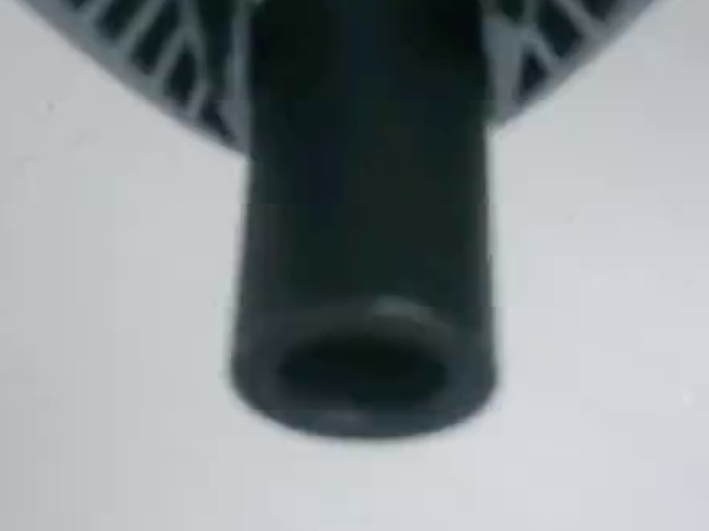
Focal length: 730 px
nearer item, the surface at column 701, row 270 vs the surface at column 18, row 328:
surface at column 18, row 328
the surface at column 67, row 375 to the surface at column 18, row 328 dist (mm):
26
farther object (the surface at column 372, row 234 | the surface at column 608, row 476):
surface at column 608, row 476
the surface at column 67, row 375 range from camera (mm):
279
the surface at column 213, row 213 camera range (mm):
287
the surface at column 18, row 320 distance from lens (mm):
275
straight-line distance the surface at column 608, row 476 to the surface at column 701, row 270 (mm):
95
